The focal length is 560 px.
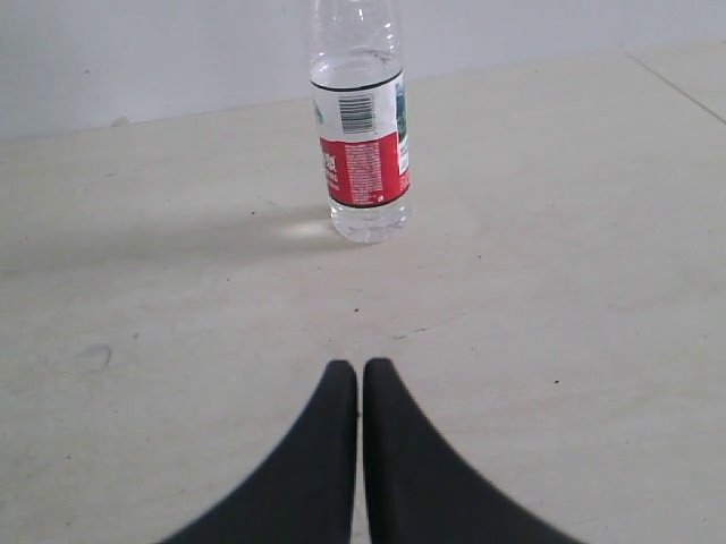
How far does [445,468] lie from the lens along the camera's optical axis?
0.08 metres

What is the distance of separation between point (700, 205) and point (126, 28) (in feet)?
1.88

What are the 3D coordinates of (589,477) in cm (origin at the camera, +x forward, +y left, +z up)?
(27.1, -11.0, -11.0)

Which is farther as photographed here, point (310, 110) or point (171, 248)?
point (310, 110)

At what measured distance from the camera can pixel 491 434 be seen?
294 mm

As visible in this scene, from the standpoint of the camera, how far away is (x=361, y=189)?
0.40 meters

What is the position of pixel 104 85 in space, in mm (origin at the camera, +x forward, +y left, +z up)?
(640, 290, 185)

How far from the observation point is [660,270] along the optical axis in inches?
14.75

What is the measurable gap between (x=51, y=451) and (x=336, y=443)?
0.990 feet

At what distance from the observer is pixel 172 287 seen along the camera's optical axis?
42.0 cm

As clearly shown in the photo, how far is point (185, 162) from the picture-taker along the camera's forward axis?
0.58 m

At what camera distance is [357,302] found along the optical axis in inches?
15.09

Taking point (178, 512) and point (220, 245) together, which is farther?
point (220, 245)

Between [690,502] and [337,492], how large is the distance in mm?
254

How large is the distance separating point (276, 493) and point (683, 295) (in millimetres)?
356

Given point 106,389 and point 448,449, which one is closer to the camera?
point 448,449

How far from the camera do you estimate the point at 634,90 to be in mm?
591
